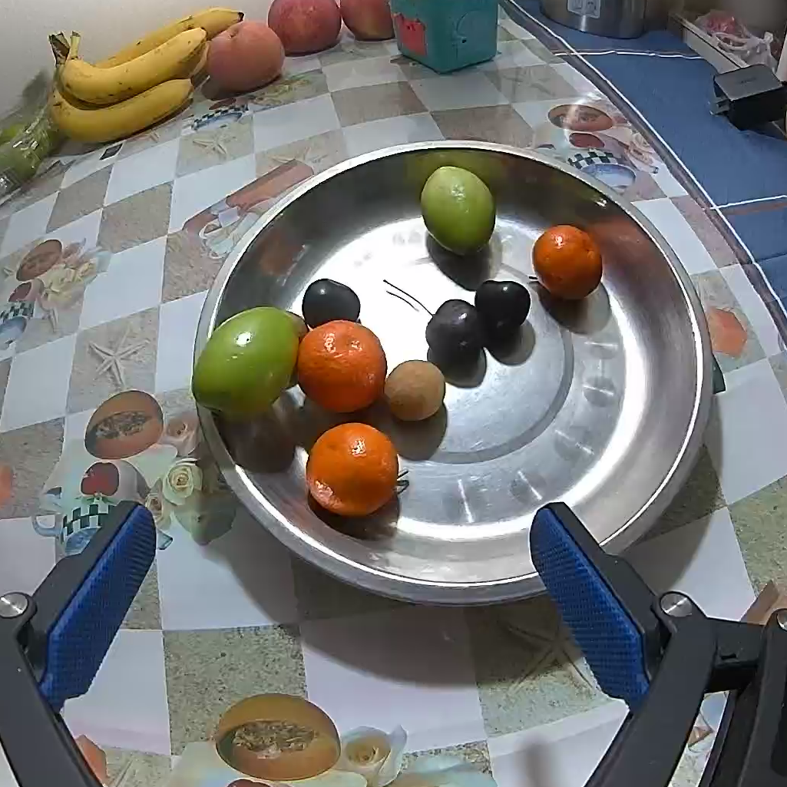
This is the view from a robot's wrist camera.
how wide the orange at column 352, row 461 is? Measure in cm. 3.5
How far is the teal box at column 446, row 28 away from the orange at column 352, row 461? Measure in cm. 34.4
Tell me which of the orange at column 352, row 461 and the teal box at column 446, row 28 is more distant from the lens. teal box
